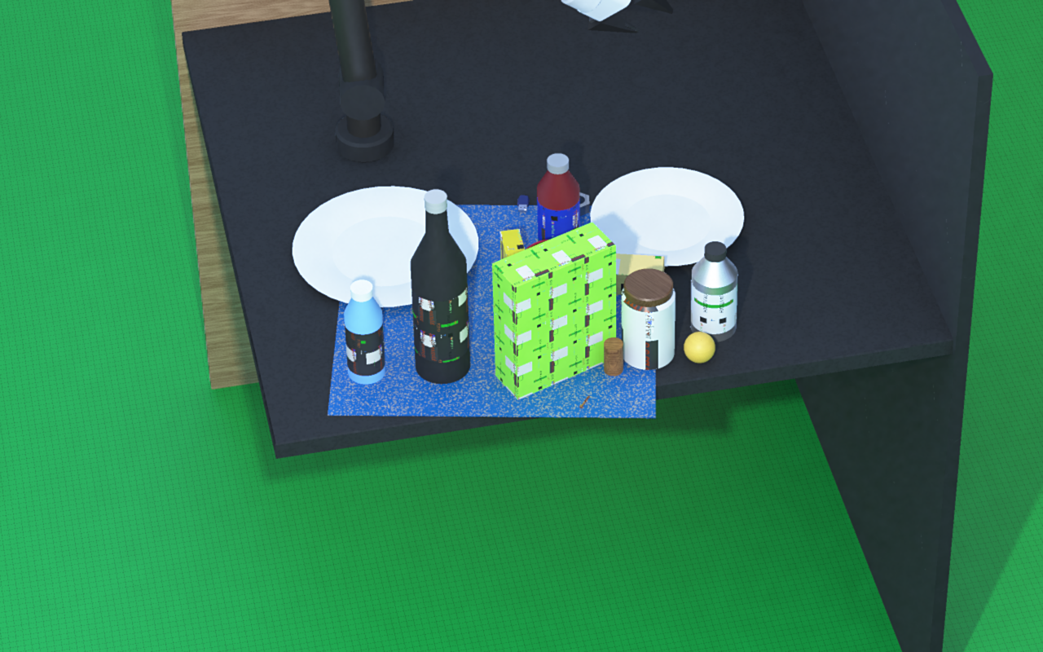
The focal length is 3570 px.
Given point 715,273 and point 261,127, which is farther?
point 261,127

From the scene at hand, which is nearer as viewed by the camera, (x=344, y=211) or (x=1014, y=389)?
(x=344, y=211)

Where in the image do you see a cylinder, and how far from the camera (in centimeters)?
(613, 356), 485.7 centimeters

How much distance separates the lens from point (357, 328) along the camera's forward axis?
481.2cm

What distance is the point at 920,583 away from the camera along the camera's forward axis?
5323mm

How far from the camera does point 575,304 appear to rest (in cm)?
479.8

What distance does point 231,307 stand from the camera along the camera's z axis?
5870mm

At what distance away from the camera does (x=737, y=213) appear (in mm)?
5111

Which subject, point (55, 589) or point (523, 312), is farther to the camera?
point (55, 589)

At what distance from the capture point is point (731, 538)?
569.5cm

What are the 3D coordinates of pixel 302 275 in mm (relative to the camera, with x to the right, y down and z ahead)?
(-308, -71, 5028)

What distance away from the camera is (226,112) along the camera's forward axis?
5.334 m

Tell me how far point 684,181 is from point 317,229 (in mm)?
538

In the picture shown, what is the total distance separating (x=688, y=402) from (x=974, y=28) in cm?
116.9

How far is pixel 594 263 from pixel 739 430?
3.835ft

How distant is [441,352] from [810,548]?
1062mm

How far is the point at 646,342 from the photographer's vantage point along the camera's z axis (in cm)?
484.8

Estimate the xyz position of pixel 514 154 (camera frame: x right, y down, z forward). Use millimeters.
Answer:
(-10, -252, 5246)
